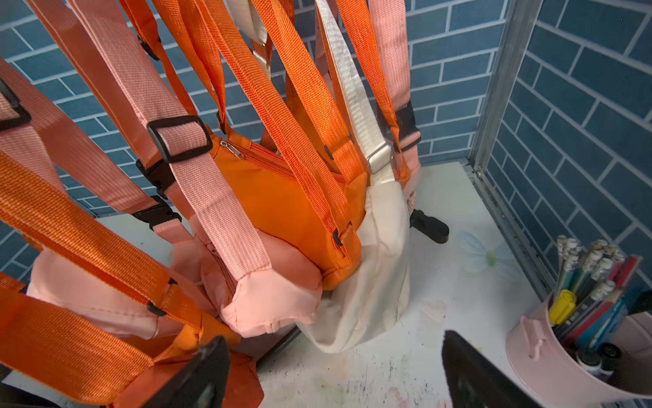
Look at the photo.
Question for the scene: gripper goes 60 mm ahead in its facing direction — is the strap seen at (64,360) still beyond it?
no
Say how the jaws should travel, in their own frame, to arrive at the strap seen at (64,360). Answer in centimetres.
left by 18.2 cm; down by 6.7 cm; forward by 3.3 cm
